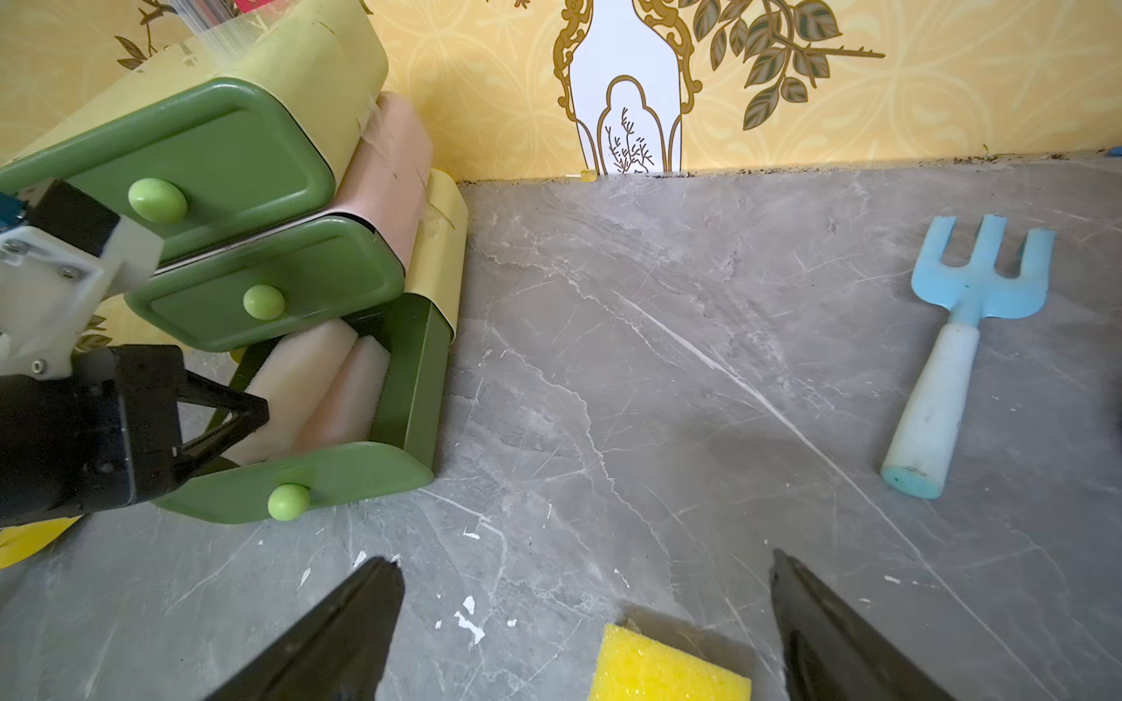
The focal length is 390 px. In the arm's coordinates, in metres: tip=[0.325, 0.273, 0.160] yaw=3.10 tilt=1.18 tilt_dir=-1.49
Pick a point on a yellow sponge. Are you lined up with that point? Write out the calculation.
Yellow sponge: at (668, 668)
Spot straight below the gripper: (649, 646)
Offset right in the picture ≈ 0.007 m
Offset up in the picture ≈ -0.008 m
Picture right, in the arm's axes = (cos(yaw), sin(yaw)) = (cos(3.10), sin(3.10)) = (-0.999, 0.042)
Picture up, in the arm's axes = (-sin(yaw), cos(yaw)) = (-0.042, -0.999)
Move = offset right * picture right + offset up * picture up = 0.007 * (-0.999, 0.042) + (-0.008) * (-0.042, -0.999) = (-0.007, 0.008) m
Target = tip + move = (0.325, 0.273) + (-0.007, 0.008) = (0.318, 0.281) m
Length of the move = sqrt((-0.007)^2 + 0.008^2) = 0.011 m
Lined up (within 0.02 m)? 0.011 < 0.02, so yes
